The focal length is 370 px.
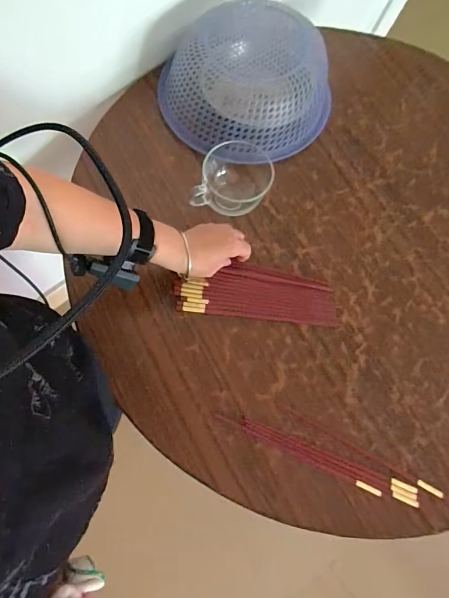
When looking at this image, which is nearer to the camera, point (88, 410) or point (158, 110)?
point (88, 410)

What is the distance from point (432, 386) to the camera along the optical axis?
1.991 ft

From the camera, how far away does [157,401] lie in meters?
0.529

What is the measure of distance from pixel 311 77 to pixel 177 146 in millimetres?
233

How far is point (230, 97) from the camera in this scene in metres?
0.564

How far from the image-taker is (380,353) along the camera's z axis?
599 mm

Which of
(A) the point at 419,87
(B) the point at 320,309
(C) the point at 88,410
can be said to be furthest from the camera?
(A) the point at 419,87

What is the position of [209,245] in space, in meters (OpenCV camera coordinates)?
(-0.026, -0.072, 0.490)

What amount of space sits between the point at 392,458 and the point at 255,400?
0.633 ft

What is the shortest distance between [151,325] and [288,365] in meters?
0.209

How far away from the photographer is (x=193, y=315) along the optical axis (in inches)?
22.19

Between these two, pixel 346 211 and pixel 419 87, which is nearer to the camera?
pixel 346 211

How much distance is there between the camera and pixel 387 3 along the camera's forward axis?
116.9cm

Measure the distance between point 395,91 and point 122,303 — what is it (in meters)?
0.637

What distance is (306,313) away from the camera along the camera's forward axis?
1.938 ft

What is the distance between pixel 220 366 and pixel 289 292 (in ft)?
0.505

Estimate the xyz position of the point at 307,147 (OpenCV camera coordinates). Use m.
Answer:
(0.135, -0.269, 0.672)

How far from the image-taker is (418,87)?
75.6cm

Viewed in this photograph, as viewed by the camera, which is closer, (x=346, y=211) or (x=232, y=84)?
(x=232, y=84)

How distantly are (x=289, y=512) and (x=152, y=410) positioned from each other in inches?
8.54

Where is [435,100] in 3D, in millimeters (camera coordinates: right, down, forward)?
(374, -371, 748)

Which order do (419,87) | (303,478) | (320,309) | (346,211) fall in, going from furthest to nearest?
(419,87), (346,211), (320,309), (303,478)

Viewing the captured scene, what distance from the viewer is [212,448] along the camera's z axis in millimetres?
523
